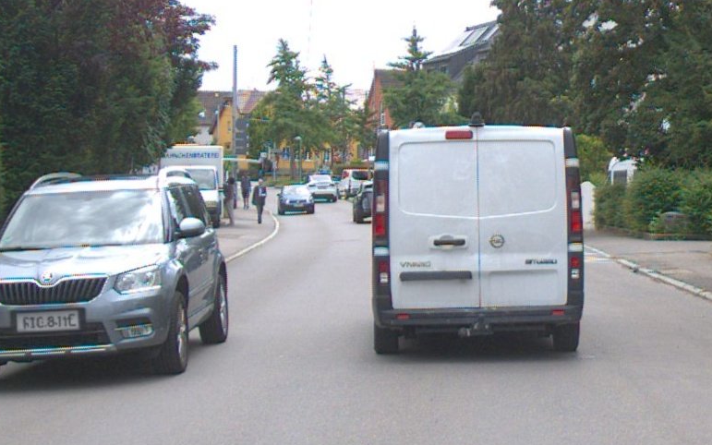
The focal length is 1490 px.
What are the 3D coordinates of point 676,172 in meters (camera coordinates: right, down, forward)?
(8.44, -1.24, 38.68)

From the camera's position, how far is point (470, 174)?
12.3m

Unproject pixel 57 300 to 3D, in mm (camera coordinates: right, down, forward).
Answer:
(-2338, 586, 12167)

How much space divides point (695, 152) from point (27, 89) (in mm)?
21511

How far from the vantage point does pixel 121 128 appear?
27131 millimetres

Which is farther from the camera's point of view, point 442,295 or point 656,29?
point 656,29

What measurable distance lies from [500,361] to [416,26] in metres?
59.7

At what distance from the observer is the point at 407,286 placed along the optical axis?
12.3 metres

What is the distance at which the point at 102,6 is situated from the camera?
24314 mm

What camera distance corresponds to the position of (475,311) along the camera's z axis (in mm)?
12223

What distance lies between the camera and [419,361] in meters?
12.7

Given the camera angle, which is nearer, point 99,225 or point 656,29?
point 99,225

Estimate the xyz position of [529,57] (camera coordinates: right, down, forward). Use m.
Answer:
(8.49, -7.69, 72.55)

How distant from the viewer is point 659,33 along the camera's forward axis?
42.9 m

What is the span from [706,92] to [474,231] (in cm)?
2729

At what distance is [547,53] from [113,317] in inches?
2512

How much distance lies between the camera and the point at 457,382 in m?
11.4

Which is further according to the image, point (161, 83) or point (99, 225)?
point (161, 83)

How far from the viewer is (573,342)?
12865 millimetres

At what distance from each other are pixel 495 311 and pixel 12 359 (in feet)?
13.0

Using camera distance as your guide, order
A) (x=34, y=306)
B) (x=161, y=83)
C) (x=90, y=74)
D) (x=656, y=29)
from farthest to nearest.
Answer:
(x=656, y=29), (x=161, y=83), (x=90, y=74), (x=34, y=306)

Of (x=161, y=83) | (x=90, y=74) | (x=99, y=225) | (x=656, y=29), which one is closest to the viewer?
(x=99, y=225)

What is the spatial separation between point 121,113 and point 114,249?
1390 centimetres
